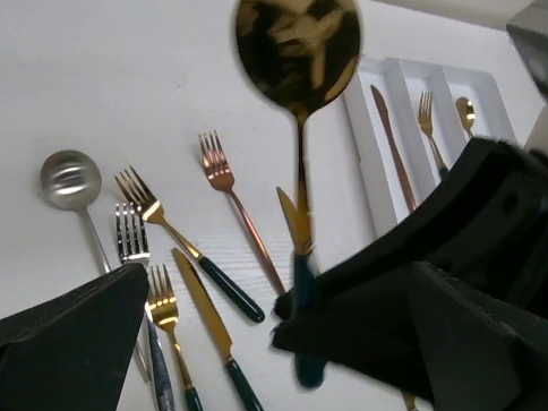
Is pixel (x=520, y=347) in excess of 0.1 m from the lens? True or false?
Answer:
false
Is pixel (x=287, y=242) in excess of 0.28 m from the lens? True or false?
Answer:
true
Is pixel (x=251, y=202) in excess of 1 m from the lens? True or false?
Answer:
false
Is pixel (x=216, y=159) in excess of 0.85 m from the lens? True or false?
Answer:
false
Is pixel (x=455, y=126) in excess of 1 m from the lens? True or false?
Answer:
false
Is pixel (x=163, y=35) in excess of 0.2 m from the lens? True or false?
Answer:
true
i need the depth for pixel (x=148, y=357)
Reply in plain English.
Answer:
From where the picture was taken, pixel (x=148, y=357) is about 0.377 m away.
